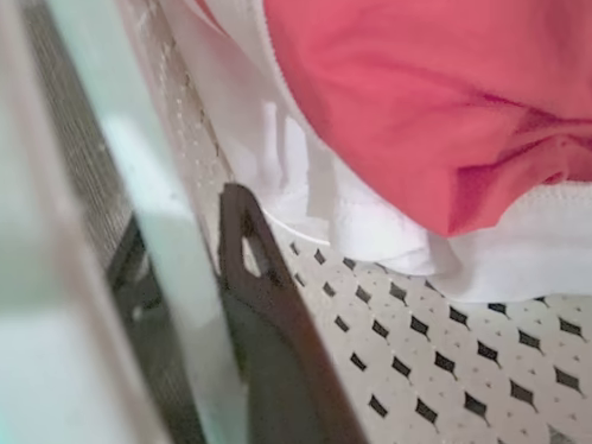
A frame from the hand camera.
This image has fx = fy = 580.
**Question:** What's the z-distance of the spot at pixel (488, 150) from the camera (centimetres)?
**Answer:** 15.8 cm

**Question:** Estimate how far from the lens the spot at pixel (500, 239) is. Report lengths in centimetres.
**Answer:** 18.0 cm

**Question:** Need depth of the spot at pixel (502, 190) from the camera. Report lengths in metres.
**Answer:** 0.163 m

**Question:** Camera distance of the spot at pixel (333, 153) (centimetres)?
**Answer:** 15.0 cm

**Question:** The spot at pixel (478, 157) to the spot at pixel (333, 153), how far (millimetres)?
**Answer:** 39 mm

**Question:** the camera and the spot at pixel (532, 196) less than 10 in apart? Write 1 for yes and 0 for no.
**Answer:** 1

